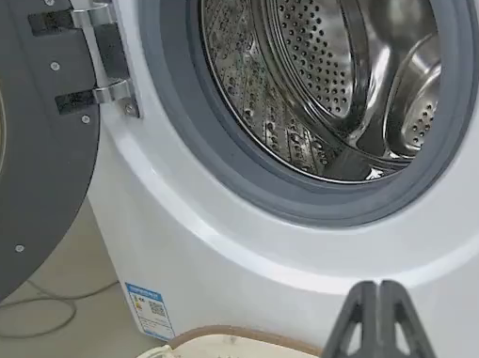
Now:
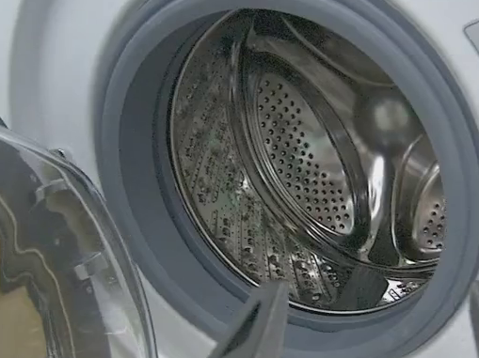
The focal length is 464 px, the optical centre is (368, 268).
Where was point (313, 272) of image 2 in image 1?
[305, 147]
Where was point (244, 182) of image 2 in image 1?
[252, 46]
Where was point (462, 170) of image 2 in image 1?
[459, 70]
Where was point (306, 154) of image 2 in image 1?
[317, 30]
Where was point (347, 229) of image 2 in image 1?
[342, 113]
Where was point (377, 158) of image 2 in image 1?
[384, 48]
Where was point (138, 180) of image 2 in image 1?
[172, 20]
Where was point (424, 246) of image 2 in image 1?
[410, 143]
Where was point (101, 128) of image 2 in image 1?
out of view
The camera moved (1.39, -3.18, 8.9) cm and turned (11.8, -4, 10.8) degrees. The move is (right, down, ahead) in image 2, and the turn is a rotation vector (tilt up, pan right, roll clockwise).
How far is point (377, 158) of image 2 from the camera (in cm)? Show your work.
In image 1: (384, 48)
Lens distortion: small
With the camera's turn undone = (384, 48) rotated by (-11.8, 4, -10.8) degrees = (384, 153)
Parallax in x = 384 - 377 = 7 px, too small to triangulate
Depth by eye ≈ 72.9 cm
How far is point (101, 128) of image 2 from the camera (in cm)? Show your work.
In image 1: out of view, so can't triangulate
Depth by eye ≈ 39.4 cm
